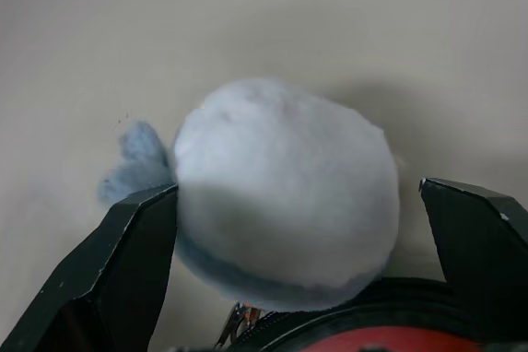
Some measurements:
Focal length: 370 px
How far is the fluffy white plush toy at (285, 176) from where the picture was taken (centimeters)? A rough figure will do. 9 centimeters.
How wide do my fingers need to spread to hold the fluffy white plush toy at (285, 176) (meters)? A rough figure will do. Something like 0.06 meters.
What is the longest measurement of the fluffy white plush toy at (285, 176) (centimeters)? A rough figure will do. It measures roughly 9 centimeters.
